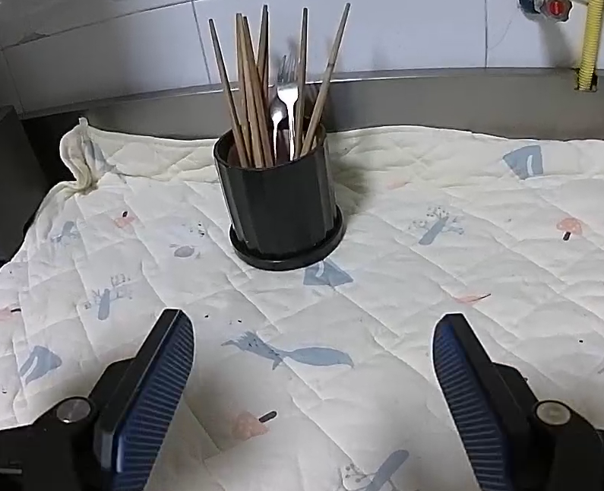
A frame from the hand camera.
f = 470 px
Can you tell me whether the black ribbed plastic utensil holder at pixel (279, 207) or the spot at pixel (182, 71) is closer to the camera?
The black ribbed plastic utensil holder at pixel (279, 207) is nearer the lens.
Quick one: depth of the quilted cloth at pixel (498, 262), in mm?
Around 397 mm.
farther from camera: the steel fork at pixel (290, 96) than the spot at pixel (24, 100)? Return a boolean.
False
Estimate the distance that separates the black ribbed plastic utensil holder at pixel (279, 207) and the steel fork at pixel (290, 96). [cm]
Somewhere around 12.2 cm.
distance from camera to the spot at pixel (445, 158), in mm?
Roughly 493 mm from the viewpoint.
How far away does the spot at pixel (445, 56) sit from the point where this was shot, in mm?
It's roughly 473 mm from the lens.
